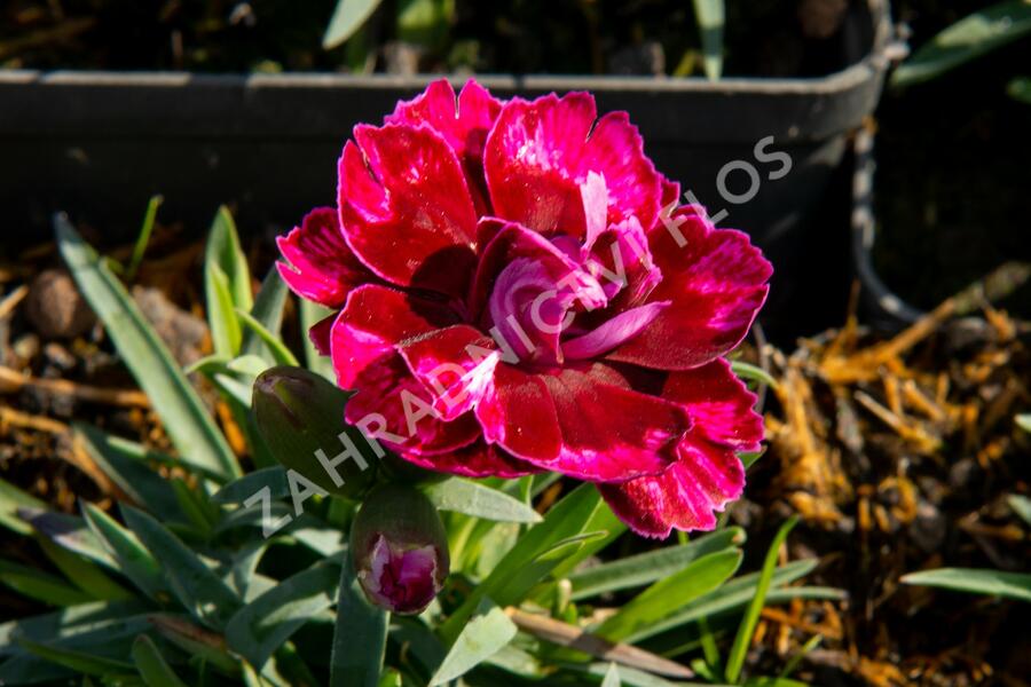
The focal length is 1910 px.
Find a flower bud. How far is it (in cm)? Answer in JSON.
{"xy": [399, 549], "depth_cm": 16.9}
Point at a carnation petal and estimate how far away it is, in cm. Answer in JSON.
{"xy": [407, 208], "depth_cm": 16.8}
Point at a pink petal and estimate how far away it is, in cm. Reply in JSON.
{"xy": [580, 424], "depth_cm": 16.3}
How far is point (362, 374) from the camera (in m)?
0.16
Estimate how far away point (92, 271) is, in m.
0.23
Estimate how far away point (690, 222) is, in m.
0.17
